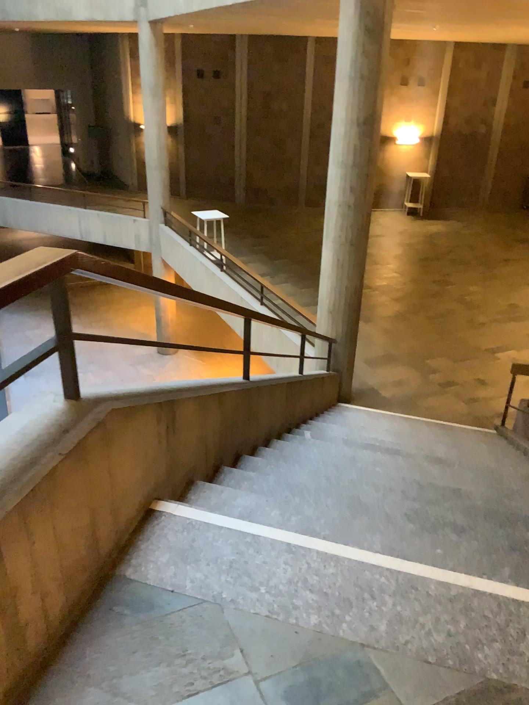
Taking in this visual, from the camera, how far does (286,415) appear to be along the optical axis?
4051 millimetres

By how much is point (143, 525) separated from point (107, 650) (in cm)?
48

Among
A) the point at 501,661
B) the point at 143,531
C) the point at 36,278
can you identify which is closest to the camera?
the point at 36,278

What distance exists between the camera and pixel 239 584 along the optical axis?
173 cm

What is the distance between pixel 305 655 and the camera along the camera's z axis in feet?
5.05

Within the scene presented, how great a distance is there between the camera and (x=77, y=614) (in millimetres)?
1617

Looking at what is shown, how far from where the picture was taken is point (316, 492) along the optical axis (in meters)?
2.62

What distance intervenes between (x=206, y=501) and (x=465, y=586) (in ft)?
3.35

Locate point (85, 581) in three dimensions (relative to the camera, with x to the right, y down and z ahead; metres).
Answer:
(-0.51, 0.68, 1.67)

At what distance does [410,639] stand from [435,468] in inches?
80.1

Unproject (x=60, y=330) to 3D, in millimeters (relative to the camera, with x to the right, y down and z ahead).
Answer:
(-549, -39, 1582)

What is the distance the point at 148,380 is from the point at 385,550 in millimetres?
1046

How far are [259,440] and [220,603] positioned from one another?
179cm

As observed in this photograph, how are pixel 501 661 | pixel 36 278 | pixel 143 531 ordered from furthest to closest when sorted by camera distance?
pixel 143 531 > pixel 501 661 > pixel 36 278

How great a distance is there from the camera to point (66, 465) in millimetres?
1493

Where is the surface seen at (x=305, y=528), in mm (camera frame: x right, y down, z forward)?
(153, 662, 2100)

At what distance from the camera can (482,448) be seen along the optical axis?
4.41 metres

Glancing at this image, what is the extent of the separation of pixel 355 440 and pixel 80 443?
2.86m

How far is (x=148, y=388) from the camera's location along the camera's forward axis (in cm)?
206

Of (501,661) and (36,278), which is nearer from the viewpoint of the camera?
(36,278)

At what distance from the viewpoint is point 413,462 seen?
11.9 ft
